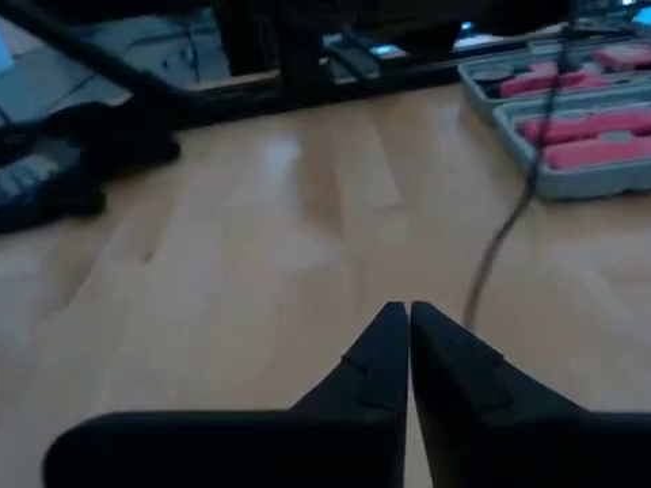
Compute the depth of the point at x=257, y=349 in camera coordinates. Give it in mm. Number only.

226

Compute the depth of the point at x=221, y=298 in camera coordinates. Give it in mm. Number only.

262

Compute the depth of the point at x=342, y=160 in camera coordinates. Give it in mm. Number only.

379

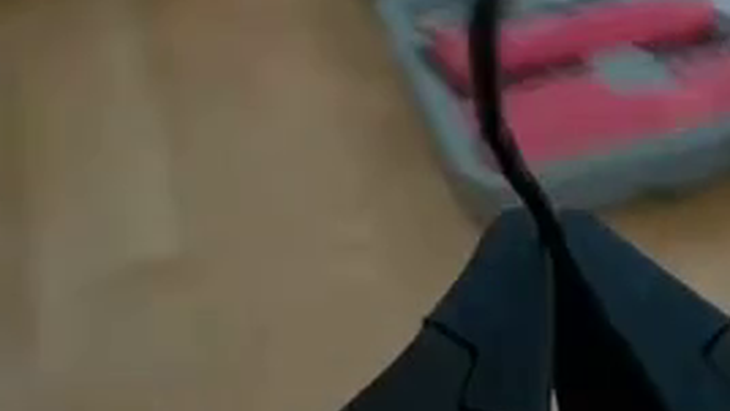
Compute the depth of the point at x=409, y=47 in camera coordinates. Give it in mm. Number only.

307

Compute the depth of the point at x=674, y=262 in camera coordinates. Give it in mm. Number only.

255

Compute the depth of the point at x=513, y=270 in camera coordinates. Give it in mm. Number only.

87

